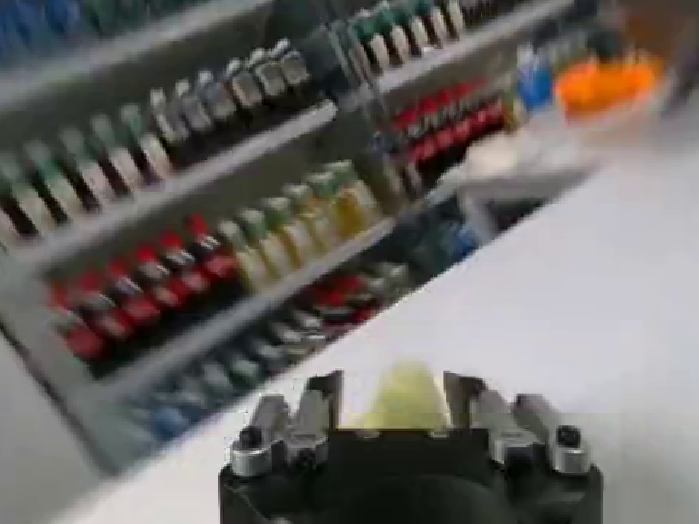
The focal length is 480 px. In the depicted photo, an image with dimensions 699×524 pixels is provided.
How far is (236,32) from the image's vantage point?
1.396m

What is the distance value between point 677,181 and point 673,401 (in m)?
0.394

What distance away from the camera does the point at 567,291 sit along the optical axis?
0.453 meters

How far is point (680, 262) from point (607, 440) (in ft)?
0.711

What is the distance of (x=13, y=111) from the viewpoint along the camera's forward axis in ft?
3.845

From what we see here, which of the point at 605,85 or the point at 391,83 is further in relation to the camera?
the point at 391,83

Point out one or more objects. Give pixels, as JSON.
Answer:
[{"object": "yellow-green strip", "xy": [401, 396]}]

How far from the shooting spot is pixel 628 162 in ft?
2.320

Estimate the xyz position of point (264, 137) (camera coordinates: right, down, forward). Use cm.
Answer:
(-21.8, -32.0, 124.9)

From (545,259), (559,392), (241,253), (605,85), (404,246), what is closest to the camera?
(559,392)

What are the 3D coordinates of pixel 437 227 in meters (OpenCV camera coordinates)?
(0.248, -0.096, 1.345)

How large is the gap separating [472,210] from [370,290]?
35.9 cm

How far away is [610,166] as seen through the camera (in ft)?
2.363

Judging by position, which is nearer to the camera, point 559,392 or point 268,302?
point 559,392

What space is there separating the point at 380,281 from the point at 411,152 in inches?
15.50

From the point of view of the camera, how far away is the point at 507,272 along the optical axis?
1.815 ft

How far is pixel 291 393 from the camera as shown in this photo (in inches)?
20.48

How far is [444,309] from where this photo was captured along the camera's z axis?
539 millimetres
